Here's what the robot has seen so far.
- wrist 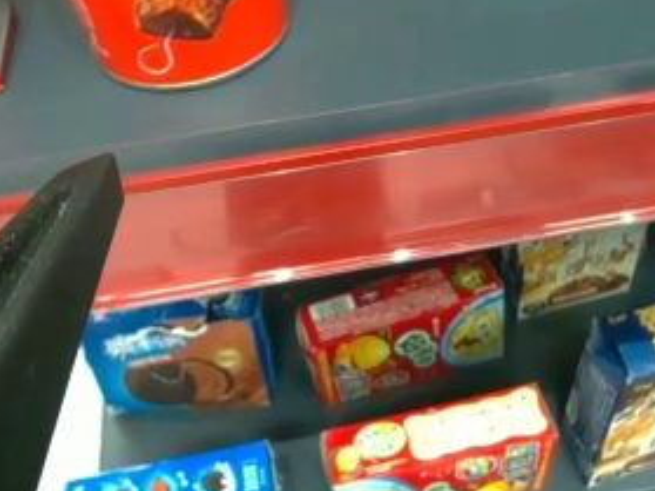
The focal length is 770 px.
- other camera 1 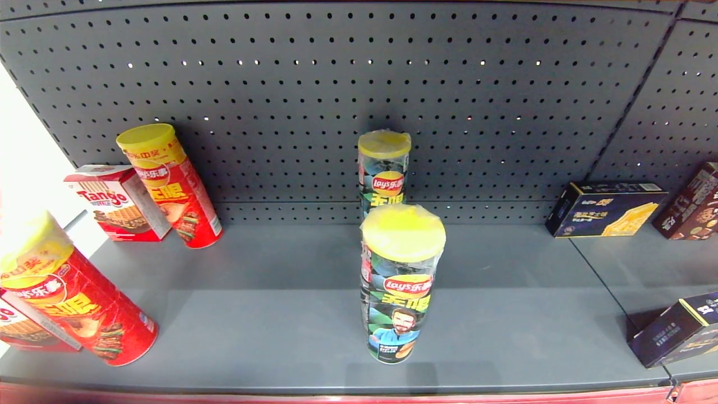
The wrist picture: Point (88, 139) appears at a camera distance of 22 cm.
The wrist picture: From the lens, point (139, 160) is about 22 cm away.
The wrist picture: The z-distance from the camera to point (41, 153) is 22 cm.
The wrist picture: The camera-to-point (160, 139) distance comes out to 22 cm.
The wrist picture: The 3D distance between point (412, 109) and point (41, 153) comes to 11 cm.
